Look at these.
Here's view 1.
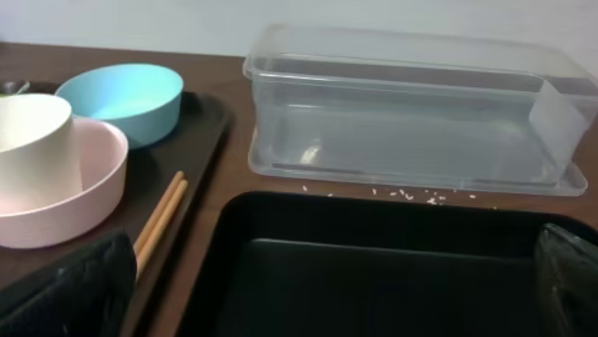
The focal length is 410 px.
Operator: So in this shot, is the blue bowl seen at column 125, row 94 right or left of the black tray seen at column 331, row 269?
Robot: left
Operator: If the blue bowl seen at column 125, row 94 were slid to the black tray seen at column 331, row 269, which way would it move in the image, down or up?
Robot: down
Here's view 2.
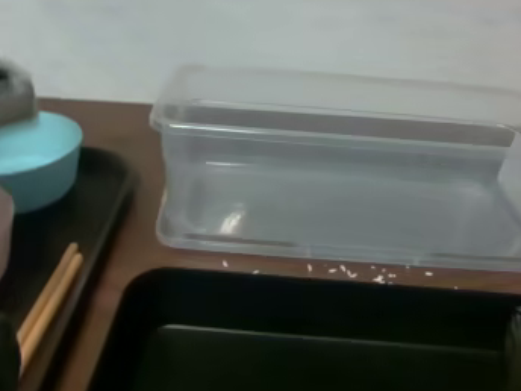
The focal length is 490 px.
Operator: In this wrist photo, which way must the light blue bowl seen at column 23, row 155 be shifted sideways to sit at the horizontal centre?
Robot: right
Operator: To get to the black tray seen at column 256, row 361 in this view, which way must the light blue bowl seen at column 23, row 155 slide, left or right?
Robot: right
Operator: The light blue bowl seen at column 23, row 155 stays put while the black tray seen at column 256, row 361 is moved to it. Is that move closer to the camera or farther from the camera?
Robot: farther
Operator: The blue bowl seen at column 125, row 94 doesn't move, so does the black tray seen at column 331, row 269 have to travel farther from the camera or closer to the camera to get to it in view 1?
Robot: farther
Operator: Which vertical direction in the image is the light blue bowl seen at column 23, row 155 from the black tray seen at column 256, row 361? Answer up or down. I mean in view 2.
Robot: up
